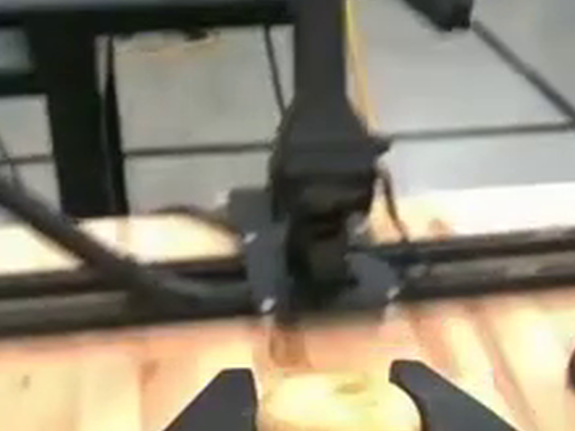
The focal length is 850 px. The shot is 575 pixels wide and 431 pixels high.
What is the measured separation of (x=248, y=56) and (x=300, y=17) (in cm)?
320.9

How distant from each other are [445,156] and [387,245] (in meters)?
2.21

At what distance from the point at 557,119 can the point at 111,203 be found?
2.36 m

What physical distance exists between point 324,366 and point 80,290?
8.90 inches

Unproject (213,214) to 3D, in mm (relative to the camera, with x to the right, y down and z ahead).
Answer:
(-76, -1, 861)

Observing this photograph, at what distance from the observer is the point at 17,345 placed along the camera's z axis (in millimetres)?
698

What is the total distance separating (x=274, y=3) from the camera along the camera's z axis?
109.4 cm

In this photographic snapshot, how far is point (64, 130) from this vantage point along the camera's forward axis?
3.831 feet

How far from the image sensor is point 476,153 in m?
2.98

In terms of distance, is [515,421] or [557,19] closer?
[515,421]

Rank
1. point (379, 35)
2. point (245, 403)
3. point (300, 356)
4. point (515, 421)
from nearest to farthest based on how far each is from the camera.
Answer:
point (245, 403)
point (515, 421)
point (300, 356)
point (379, 35)

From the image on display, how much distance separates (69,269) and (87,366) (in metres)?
0.12

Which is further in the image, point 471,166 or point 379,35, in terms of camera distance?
point 379,35

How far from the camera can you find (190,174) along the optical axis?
287.5 centimetres

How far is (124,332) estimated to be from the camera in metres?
0.71

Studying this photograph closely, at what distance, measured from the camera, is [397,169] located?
2.88 metres

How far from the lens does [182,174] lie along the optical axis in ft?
9.43

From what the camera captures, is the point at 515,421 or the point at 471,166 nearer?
the point at 515,421

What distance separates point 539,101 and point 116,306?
290.4 cm

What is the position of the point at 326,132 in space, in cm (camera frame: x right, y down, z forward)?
(2.9, -6.2, 65.9)

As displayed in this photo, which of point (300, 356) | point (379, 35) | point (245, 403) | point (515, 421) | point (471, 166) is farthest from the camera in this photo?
point (379, 35)

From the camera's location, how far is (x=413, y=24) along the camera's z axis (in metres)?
4.17

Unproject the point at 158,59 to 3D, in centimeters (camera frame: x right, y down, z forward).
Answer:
(-57.6, -68.8, 378.1)
